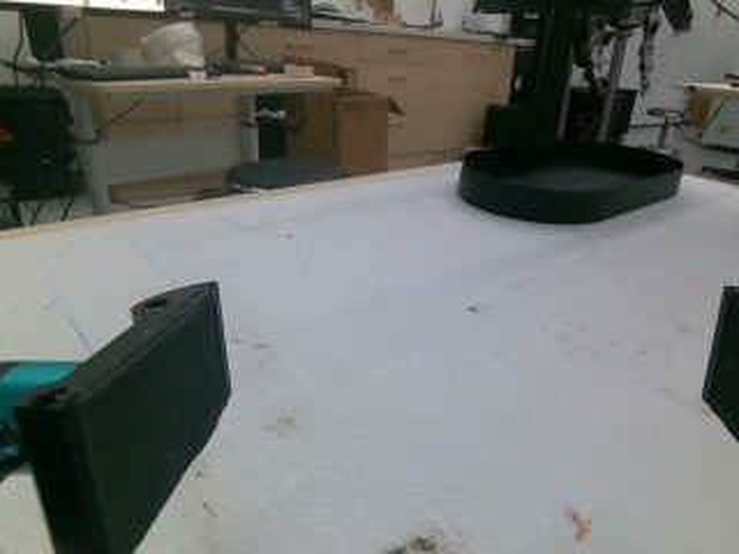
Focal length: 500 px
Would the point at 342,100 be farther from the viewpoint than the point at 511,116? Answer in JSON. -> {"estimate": false}
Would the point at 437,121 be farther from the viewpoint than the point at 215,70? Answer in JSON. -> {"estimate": true}
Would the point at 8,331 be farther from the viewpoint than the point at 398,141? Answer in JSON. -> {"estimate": false}
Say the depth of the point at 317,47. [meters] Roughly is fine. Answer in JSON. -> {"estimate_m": 2.6}
